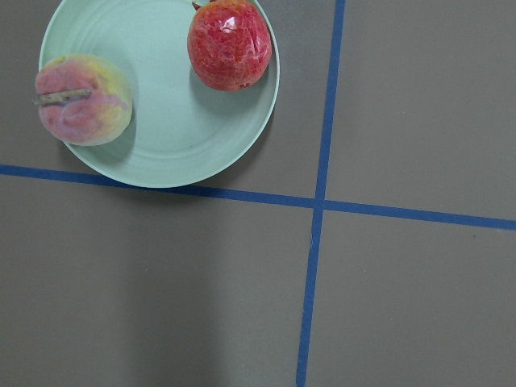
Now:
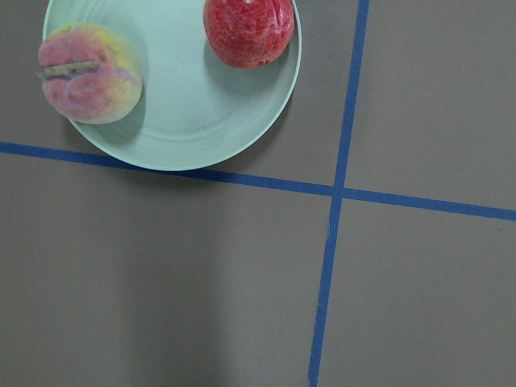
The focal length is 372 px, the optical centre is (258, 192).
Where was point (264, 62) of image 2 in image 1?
[244, 85]
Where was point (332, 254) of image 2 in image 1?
[315, 263]
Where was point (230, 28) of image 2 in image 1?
[211, 55]
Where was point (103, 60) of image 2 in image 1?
[95, 88]
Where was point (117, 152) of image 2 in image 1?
[109, 172]
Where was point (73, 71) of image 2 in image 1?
[67, 98]
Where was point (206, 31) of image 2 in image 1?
[190, 58]
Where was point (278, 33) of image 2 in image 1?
[256, 59]
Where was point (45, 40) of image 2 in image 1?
[41, 70]
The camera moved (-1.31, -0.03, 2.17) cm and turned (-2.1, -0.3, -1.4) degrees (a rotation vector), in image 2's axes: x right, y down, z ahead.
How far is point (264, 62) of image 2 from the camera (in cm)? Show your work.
In image 1: (244, 85)
Lens distortion: small
With the camera's turn undone = (244, 85) rotated by (2.1, 0.3, 1.4) degrees = (249, 70)
Disparity in x = 249 − 264 = -15 px
Pixels from centre = 249 − 258 = -9 px
Depth = (focal length × move right − pixels from centre × move ahead) ÷ disparity = (372 × (-1.31) − (-9) × 2.17) ÷ (-15) = (-487.32 − (-19.53)) ÷ (-15) = -467.79 ÷ (-15) = 31.2 cm
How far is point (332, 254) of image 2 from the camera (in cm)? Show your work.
In image 1: (315, 263)
Lens distortion: small
With the camera's turn undone = (315, 263) rotated by (2.1, 0.3, 1.4) degrees = (315, 250)
Disparity in x = 315 − 332 = -17 px
Pixels from centre = 315 − 258 = 57 px
Depth = (focal length × move right − pixels from centre × move ahead) ÷ disparity = (372 × (-1.31) − 57 × 2.17) ÷ (-17) = (-487.32 − 123.69) ÷ (-17) = -611.01 ÷ (-17) = 35.9 cm
